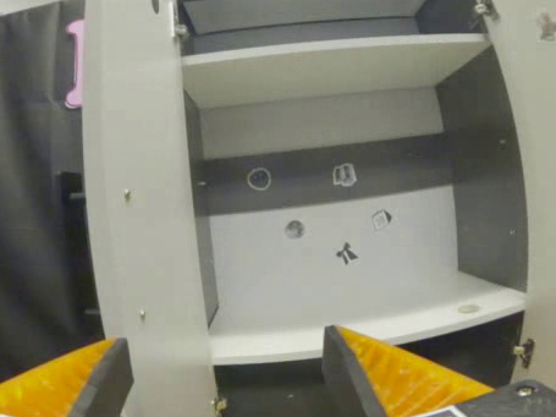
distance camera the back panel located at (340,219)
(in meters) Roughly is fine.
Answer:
Around 0.24 m.
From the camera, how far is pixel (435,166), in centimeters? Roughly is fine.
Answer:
Around 23 cm.
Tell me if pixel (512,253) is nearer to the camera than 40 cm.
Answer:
Yes.
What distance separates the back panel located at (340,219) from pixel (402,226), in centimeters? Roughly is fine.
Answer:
Around 4 cm.
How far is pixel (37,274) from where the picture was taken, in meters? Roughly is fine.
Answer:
Around 0.24 m.
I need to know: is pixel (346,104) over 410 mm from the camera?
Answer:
No.
